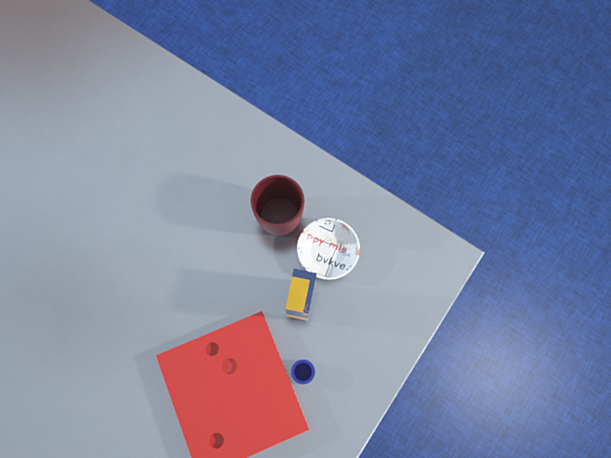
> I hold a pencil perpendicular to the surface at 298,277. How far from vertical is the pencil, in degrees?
0
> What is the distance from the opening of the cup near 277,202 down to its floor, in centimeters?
7.3
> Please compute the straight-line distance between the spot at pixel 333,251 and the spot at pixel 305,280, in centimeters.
11.5
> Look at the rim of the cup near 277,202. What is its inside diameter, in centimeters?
6.5
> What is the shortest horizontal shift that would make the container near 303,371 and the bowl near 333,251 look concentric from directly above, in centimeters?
17.1
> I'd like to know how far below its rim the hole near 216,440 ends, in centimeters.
0.7
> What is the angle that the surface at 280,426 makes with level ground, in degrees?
0
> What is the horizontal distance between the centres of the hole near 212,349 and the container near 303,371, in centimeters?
12.5
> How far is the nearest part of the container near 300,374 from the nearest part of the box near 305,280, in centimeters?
5.3
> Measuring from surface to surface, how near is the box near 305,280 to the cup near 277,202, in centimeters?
6.0
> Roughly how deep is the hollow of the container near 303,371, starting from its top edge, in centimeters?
1.6
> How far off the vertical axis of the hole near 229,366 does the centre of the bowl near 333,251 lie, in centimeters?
20.9
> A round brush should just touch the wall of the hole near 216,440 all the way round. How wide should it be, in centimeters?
1.9
